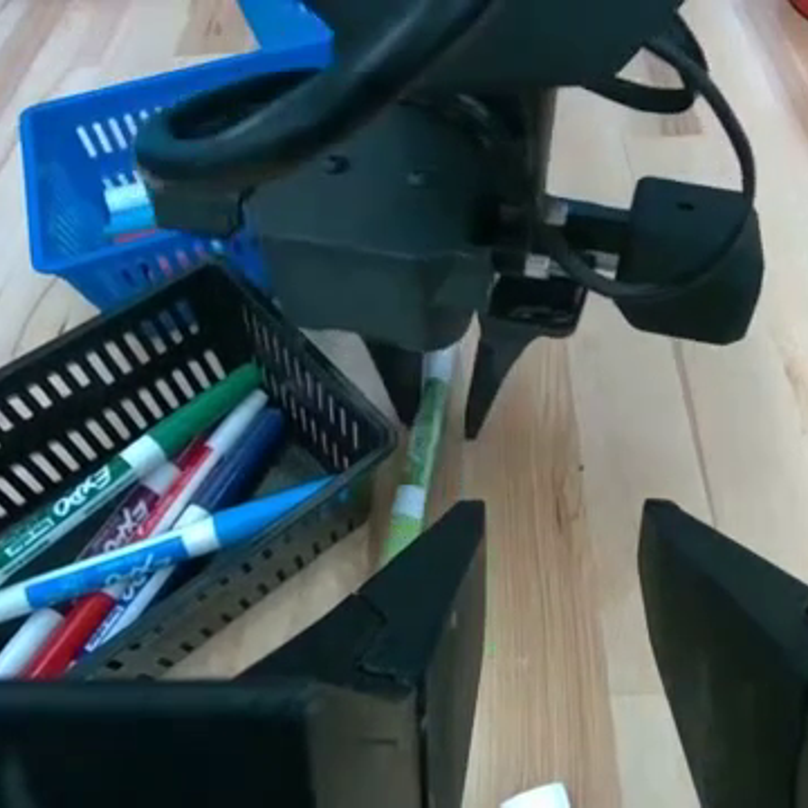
Prompt: From the camera's view, which way should the gripper move to reach the blue marker at (x=214, y=535): left or right?
Response: Left.

Prompt: If the camera image were flipped horizontally, on which side of the green marker at (x=39, y=530) would the blue marker at (x=214, y=535) appear, right or left?
Response: Left.

